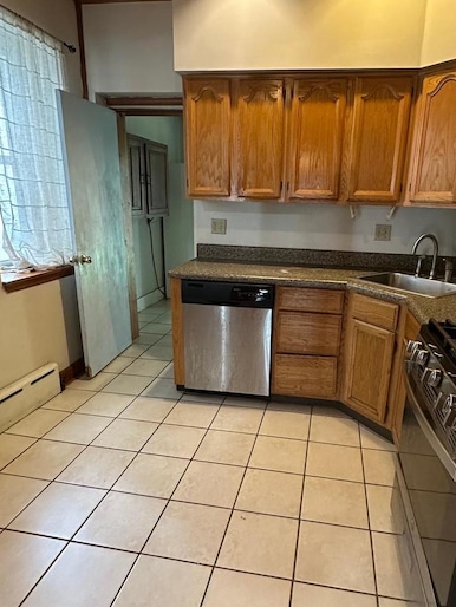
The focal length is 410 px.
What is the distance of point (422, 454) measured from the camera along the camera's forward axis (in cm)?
129

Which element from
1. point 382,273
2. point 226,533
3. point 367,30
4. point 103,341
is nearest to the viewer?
point 226,533

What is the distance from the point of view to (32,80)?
2.67m

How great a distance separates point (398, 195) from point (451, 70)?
0.70m

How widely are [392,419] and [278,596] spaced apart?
46.2 inches

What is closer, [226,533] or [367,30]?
[226,533]

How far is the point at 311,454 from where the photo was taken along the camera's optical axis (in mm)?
2202

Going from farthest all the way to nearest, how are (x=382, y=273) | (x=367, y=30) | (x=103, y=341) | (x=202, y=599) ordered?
(x=103, y=341), (x=382, y=273), (x=367, y=30), (x=202, y=599)

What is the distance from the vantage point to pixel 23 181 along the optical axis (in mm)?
2611

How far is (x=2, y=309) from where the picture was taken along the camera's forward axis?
2.53m

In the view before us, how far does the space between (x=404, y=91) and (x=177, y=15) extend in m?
1.46

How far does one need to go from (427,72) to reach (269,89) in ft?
3.05

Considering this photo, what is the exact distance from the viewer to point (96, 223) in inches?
125

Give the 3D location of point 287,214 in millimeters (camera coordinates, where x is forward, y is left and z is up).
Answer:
(2978, -455, 647)

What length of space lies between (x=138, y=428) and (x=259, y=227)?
1631 millimetres

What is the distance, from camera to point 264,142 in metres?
2.63

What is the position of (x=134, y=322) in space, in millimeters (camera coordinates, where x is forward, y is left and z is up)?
(3958, 866, -198)

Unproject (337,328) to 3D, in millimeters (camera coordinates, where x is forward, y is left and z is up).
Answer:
(2499, -700, -166)

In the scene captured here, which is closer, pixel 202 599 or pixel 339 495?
pixel 202 599

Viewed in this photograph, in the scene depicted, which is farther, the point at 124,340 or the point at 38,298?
the point at 124,340

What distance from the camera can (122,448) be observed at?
231cm

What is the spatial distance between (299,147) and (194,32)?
94cm

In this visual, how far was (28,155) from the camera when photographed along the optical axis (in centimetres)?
263
